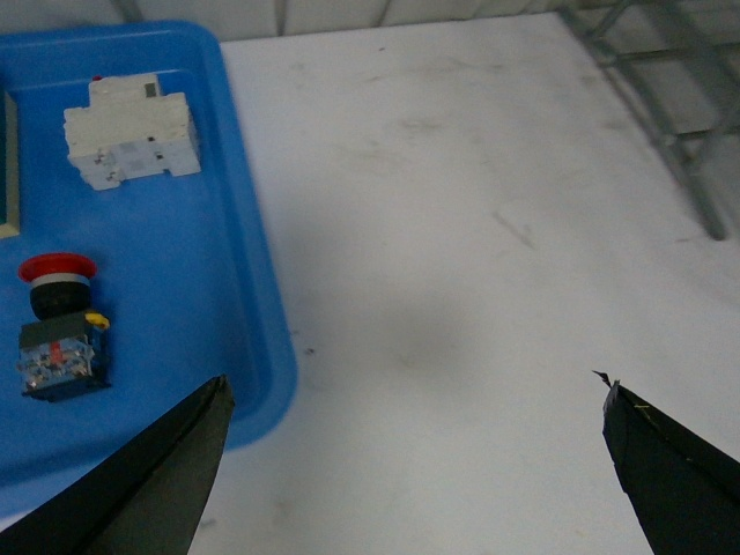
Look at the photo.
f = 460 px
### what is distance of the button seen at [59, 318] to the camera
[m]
0.24 meters.

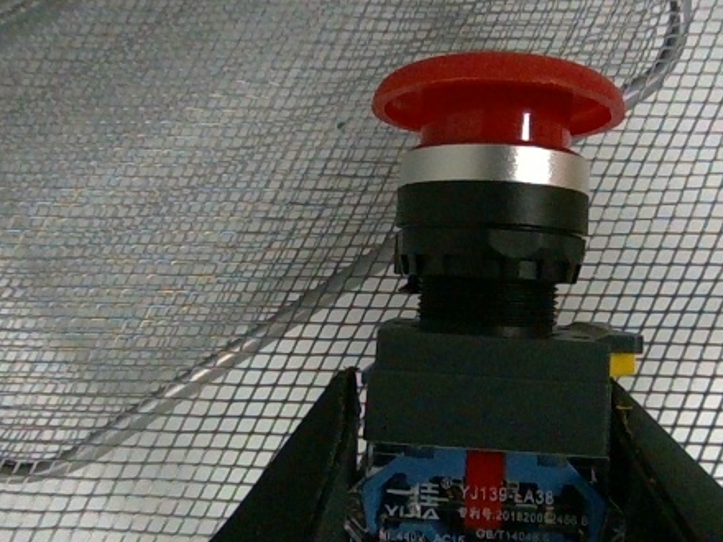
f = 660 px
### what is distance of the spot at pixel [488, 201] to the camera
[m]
0.08 meters.

